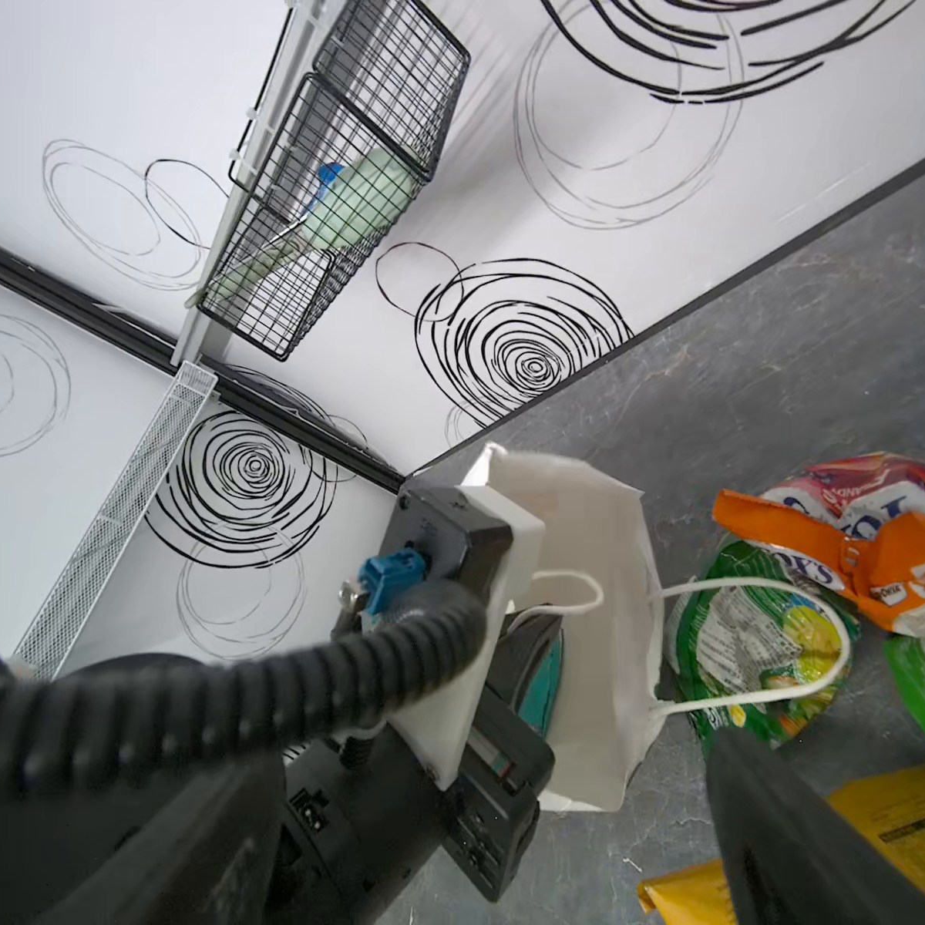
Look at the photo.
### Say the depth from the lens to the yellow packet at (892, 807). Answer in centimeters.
22.5 centimetres

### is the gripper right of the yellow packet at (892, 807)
no

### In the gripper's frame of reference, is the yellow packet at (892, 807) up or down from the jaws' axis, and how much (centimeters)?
13.8 centimetres down

